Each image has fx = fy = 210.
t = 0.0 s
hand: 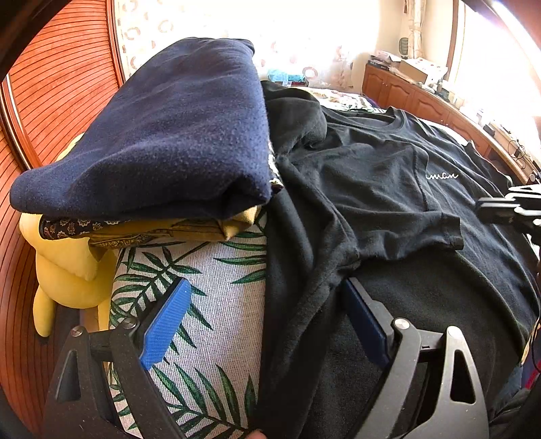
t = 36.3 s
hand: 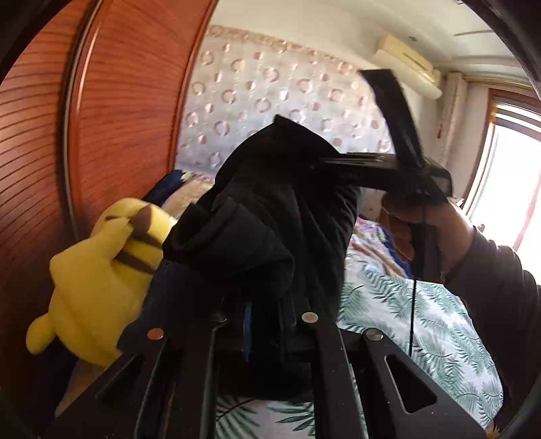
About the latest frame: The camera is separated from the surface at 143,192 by 77.8cm.
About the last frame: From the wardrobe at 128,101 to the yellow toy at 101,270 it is 53.7cm.
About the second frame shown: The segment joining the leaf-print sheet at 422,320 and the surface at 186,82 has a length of 124.4cm.
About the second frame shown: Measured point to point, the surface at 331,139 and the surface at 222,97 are 108.6cm apart.
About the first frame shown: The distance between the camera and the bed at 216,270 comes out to 12.3cm.
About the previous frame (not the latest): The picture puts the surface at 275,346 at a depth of 9.3cm.
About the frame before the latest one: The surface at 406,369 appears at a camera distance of 4.4cm.
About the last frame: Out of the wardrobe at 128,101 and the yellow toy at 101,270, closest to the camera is the yellow toy.
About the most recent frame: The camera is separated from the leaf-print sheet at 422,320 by 29.9cm.
